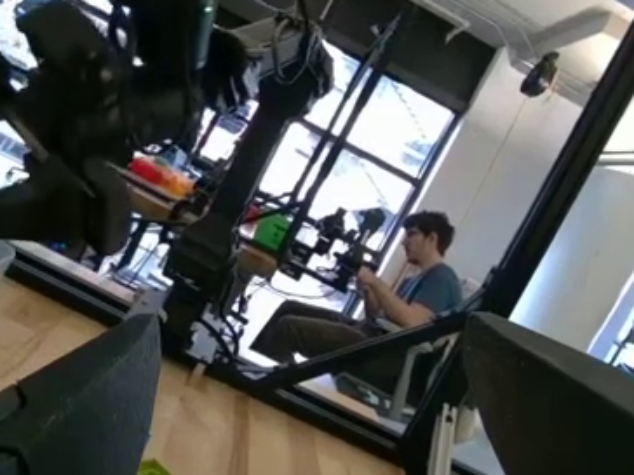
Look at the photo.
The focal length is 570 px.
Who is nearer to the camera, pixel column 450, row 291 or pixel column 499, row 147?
Pixel column 450, row 291
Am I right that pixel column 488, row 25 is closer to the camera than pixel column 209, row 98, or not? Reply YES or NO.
NO
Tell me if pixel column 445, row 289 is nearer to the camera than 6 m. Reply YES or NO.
YES
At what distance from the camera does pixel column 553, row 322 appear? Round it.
About 4.2 m
